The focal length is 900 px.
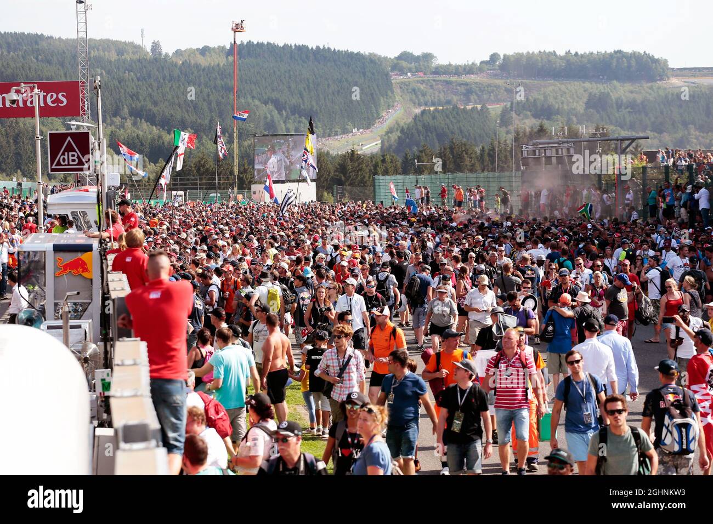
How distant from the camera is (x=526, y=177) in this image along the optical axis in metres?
47.1

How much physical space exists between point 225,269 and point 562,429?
7336 mm

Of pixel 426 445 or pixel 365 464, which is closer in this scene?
pixel 365 464

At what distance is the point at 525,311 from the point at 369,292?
3.69 m

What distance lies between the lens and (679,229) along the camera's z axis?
93.1ft

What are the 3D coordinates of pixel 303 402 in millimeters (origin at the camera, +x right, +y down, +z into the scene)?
(-812, 2129, 13719)

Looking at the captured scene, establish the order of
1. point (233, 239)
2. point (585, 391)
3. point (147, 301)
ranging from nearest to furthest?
point (147, 301)
point (585, 391)
point (233, 239)

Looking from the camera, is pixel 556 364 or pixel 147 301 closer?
pixel 147 301

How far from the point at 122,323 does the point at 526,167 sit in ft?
137

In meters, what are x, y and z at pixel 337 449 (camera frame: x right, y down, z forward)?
(-0.16, 1.61, 7.73)

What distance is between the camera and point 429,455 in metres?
10.5

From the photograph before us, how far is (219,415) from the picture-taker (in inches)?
316

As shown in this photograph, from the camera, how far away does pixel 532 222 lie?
110 feet

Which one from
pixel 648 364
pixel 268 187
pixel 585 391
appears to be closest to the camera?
pixel 585 391

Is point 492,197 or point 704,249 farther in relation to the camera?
point 492,197

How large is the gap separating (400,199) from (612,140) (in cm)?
2868

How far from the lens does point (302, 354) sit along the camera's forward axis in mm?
13016

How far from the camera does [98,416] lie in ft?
23.7

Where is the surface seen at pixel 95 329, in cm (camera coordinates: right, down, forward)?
(-316, 82, 1093)

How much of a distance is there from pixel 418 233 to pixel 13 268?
1301 cm

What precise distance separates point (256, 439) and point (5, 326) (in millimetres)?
2353

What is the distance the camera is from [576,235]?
87.7 ft

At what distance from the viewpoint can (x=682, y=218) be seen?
98.0 ft
